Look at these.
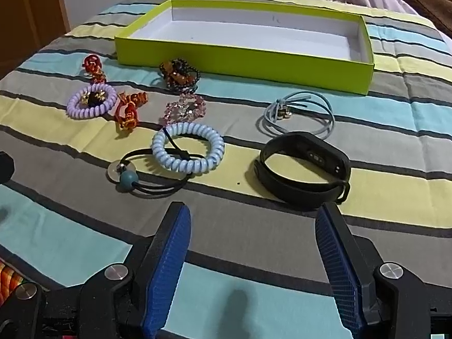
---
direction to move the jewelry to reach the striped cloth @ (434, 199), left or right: right
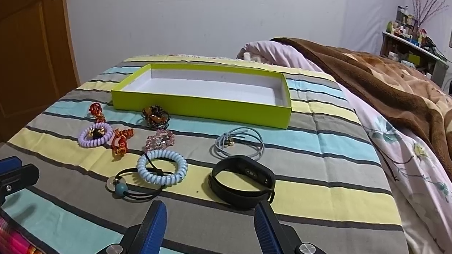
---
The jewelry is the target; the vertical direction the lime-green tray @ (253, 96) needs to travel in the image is down.
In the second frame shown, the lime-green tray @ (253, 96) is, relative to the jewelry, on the right.
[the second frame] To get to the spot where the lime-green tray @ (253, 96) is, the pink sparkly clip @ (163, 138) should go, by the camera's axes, 14 centimetres to the right, 8 centimetres up and 10 centimetres forward.
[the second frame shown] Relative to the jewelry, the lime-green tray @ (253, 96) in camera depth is farther.
